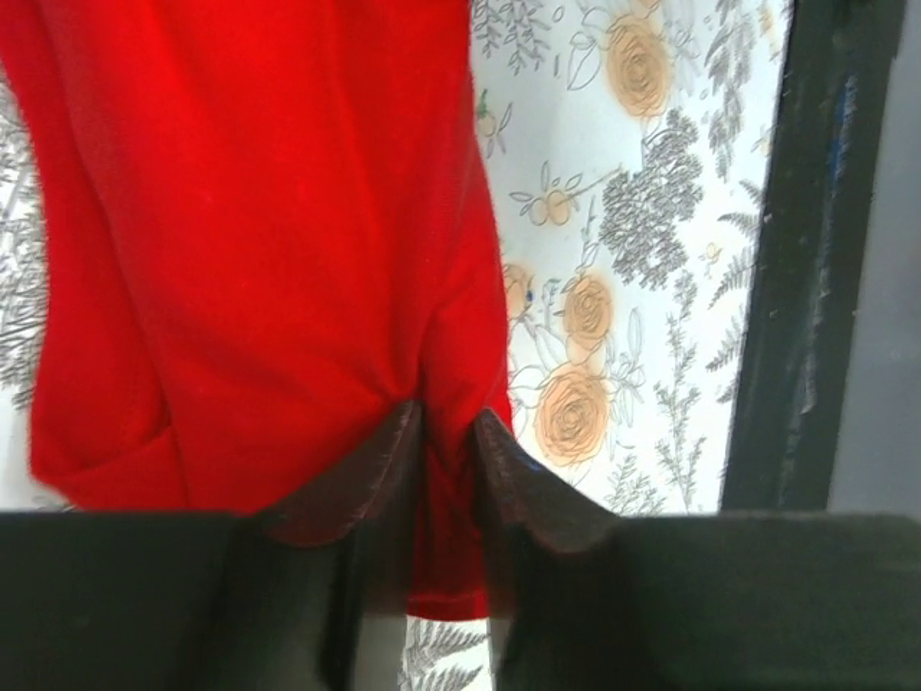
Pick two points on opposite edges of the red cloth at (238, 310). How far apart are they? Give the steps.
Actual span ≈ 10.4 cm
Opposite edges: (48, 310), (505, 310)
Apparent span = 505 - 48 = 457 px
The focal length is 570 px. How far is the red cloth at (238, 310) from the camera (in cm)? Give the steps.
Distance from the camera = focal length · actual span / apparent span = 570 · 10.4 / 457 = 13.0 cm
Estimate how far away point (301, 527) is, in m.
0.071
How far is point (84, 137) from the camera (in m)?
0.116
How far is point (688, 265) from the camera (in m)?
0.259
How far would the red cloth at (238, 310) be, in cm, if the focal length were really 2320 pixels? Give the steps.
Distance from the camera = focal length · actual span / apparent span = 2320 · 10.4 / 457 = 52.8 cm
